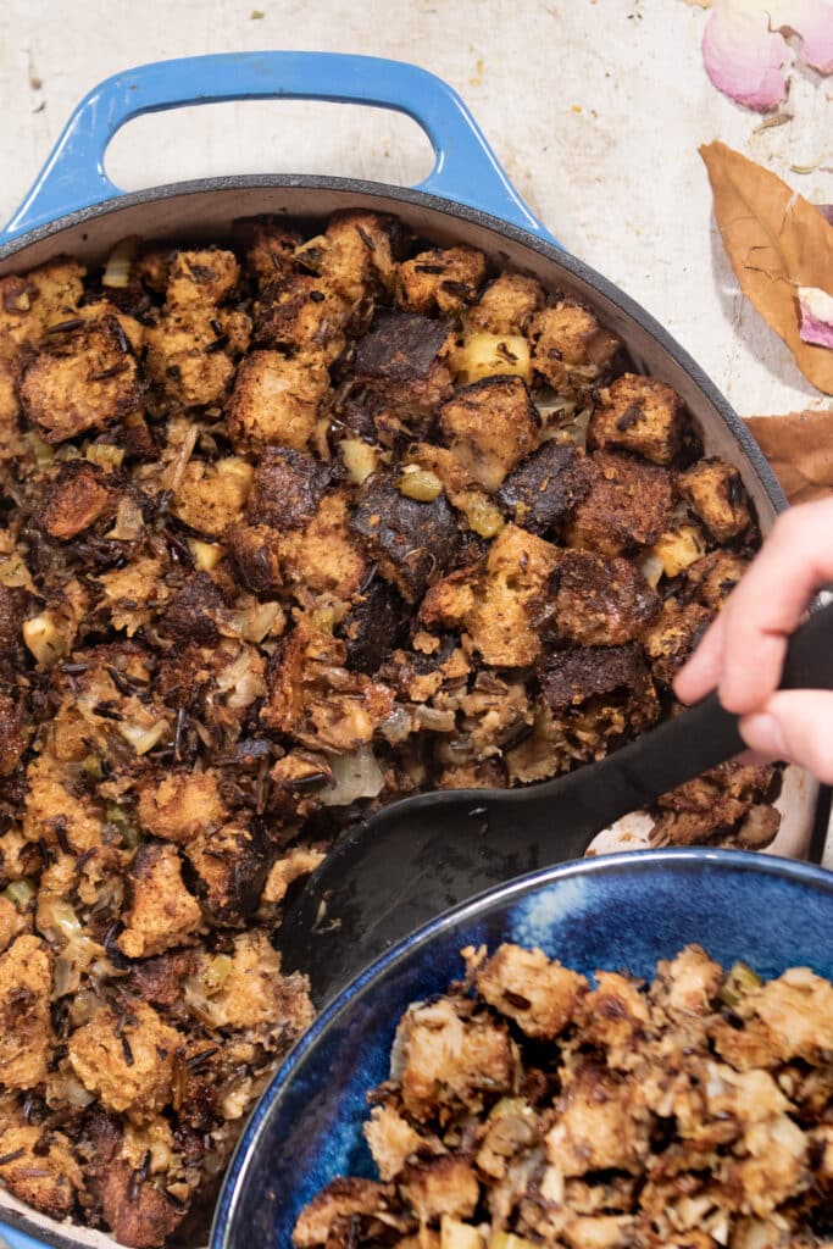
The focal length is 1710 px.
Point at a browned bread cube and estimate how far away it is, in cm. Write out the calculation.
Pixel: (490, 427)
Edge pixels: (482, 486), (499, 377)
Span in the image = sqrt((499 - 482)**2 + (486 - 377)**2) = 110 px
Real span ~ 2.8 cm
Distance = focal length * real span / span in the image = 1710 * 2.8 / 110 = 43.5 cm
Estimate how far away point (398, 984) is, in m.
0.39
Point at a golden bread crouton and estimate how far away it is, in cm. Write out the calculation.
Pixel: (512, 599)
Edge pixels: (499, 666), (525, 529)
Span in the image = sqrt((525 - 499)**2 + (666 - 529)**2) = 139 px
Real span ~ 3.5 cm
Distance = focal length * real span / span in the image = 1710 * 3.5 / 139 = 43.1 cm
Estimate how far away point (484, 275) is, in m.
0.46
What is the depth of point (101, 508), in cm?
42.9
